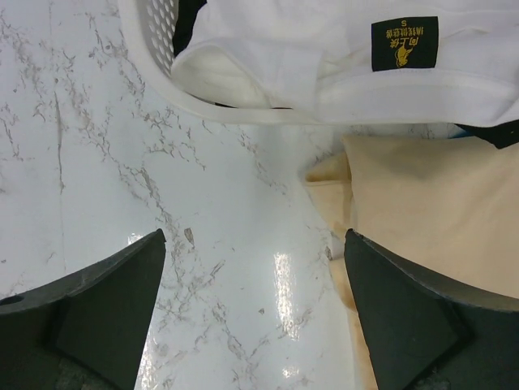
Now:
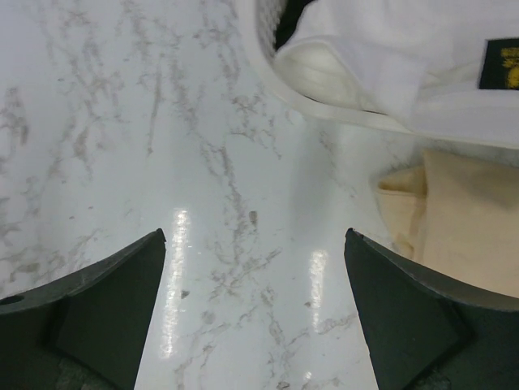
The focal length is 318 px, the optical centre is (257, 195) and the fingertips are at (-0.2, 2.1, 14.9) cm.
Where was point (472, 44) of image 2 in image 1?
[362, 29]
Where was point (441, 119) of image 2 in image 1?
[346, 105]
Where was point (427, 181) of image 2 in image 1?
[350, 166]
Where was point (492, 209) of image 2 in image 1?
[411, 182]
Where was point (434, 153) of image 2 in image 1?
[353, 138]
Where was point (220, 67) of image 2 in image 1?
[125, 84]
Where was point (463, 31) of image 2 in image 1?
[352, 17]
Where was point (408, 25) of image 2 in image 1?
[300, 18]
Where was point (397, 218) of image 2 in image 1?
[330, 207]
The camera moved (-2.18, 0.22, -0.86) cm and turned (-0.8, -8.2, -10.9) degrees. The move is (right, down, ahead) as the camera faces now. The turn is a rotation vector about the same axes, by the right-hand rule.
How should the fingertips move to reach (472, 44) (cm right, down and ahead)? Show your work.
Same point in image 1: (362, 29)
Lens distortion: small
Without the rotation = (362, 29) rotated by (0.8, 8.2, 10.9) degrees = (449, 41)
Parallax in x = 449 − 472 = -23 px
Pixels from centre = 449 − 257 = 192 px
Depth = (focal length × move right − pixels from centre × move ahead) / parallax = (318 × (-2.18) − 192 × (-0.86)) / (-23) = (-693.24 − (-165.12)) / (-23) = -528.12 / (-23) = 23.0 cm
Right of the camera ≈ 15.7 cm
Down from the camera ≈ -11.0 cm
Offset = (right, down, depth) − fingertips = (15.7, -11.0, 23.0) − (-0.2, 2.1, 14.9) = (15.9, -13.1, 8.1) cm
Between the fingers? no
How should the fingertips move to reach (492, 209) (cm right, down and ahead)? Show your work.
Same point in image 1: (411, 182)
Lens distortion: small, but the point shifts too little to triangulate reliably
Estimated depth ≈ 22.9 cm
Right of the camera ≈ 17.1 cm
Down from the camera ≈ 1.0 cm
Offset = (right, down, depth) − fingertips = (17.1, 1.0, 22.9) − (-0.2, 2.1, 14.9) = (17.3, -1.1, 8.0) cm
Between the fingers? no
